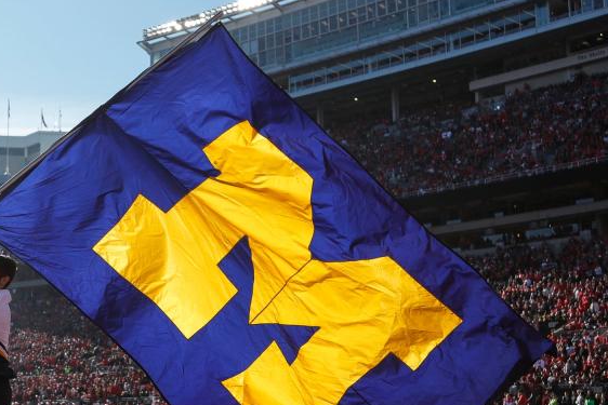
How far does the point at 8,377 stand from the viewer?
5638mm

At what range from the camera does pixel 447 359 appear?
6.80 m

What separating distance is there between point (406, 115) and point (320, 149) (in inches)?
2455

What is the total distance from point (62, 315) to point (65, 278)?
6285 cm

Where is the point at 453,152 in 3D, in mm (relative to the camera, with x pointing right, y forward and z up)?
(8919, 56492, 2955)

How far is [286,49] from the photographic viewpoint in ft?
230

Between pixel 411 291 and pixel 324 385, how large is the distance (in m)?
0.99

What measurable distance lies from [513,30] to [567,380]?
3190 centimetres

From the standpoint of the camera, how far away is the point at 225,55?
7.14 m

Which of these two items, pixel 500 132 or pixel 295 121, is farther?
pixel 500 132

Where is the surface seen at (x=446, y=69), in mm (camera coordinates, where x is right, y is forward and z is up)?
(9535, 63853, 8936)

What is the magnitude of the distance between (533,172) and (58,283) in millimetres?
45137

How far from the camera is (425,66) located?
62.4 m

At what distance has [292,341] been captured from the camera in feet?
21.9

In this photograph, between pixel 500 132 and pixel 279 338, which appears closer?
pixel 279 338

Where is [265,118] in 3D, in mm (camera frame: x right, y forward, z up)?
(-296, 7160, 645)

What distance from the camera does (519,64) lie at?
200 feet

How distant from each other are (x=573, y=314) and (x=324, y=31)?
119 feet

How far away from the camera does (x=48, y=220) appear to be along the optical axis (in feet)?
21.2

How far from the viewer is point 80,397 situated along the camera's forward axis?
154ft

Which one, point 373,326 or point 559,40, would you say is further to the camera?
point 559,40
